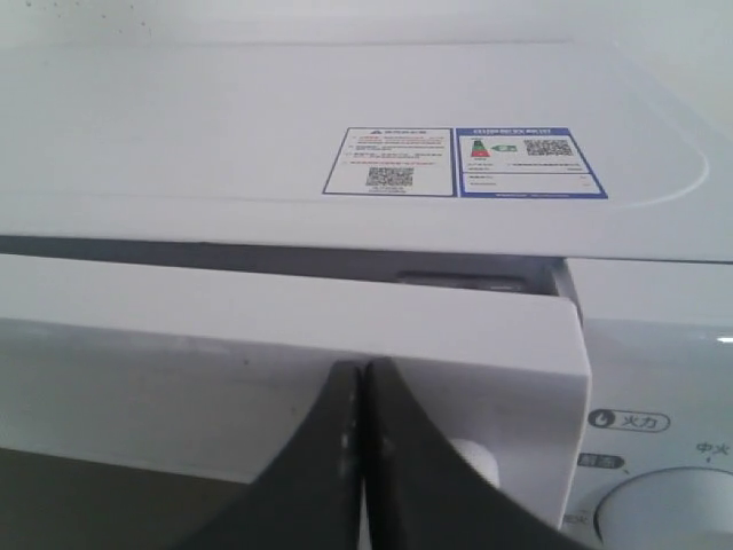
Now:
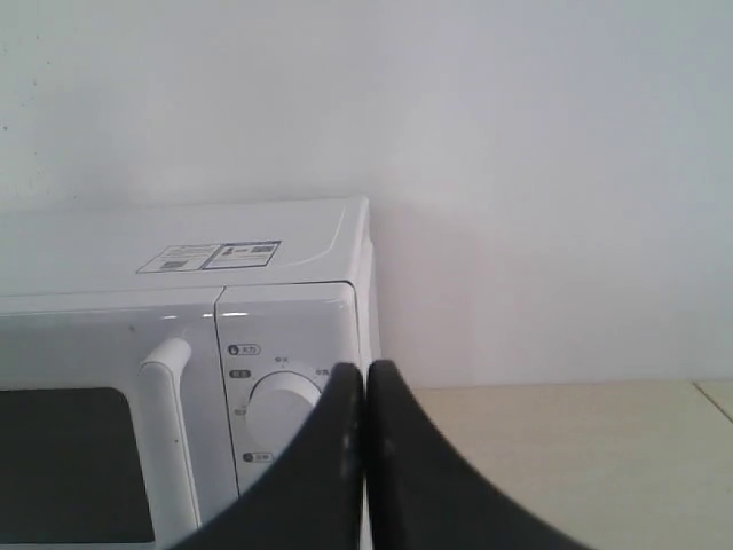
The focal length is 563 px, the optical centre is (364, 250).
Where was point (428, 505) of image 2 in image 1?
on the gripper
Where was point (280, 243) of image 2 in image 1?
[570, 135]
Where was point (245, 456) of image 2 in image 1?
out of view
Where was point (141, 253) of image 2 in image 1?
[306, 141]
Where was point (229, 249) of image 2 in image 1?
[475, 142]
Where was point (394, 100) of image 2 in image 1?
out of view
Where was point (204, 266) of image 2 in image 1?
[460, 187]
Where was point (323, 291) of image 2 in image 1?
out of view
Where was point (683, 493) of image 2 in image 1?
out of view
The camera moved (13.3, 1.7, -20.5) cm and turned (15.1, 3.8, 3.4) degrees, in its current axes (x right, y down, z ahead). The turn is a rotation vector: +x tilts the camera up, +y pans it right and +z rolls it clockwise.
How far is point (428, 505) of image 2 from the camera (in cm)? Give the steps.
In image 1: it moves with the camera, so can't triangulate
Depth ≈ 6.8 cm
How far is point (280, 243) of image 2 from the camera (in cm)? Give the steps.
In image 1: (570, 135)
Lens distortion: small
Corrected for the turn = (570, 135) rotated by (-15.1, -3.8, -3.4) degrees = (522, 275)
Parallax in x = 522 - 280 = 242 px
Pixels from centre = 522 - 364 = 158 px
Depth = (focal length · move right - pixels from centre · move ahead) / parallax = (563 · 13.3 - 158 · (-20.5)) / 242 = (7487.9 - (-3239)) / 242 = 10726.9 / 242 = 44.3 cm
